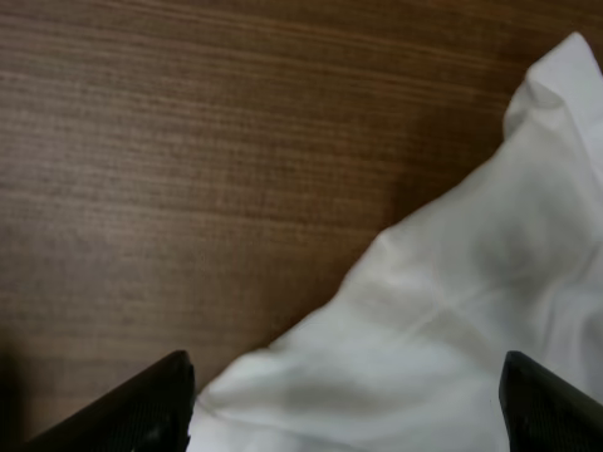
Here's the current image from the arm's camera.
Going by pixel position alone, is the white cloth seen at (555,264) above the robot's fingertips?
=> yes
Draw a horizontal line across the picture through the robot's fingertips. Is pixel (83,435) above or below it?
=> below
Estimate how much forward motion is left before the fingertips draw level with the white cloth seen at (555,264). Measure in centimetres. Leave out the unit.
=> 7.2
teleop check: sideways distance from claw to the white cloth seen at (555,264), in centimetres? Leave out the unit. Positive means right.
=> +8.4
